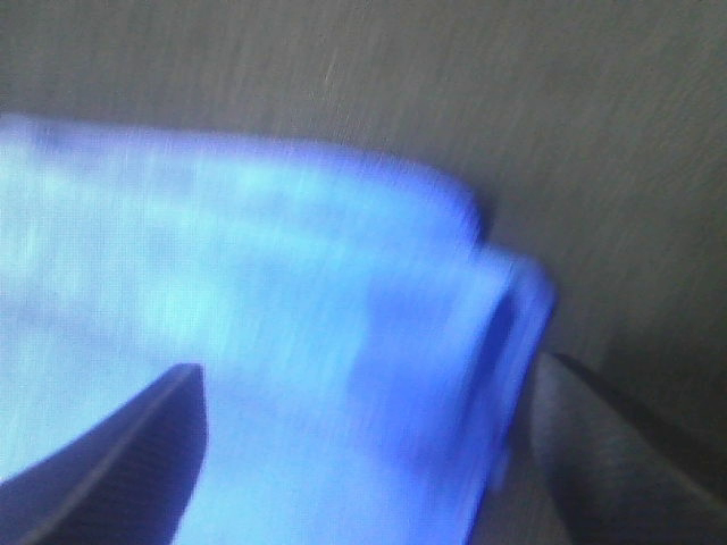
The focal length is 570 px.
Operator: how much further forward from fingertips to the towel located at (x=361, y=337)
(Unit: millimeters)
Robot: 44 millimeters
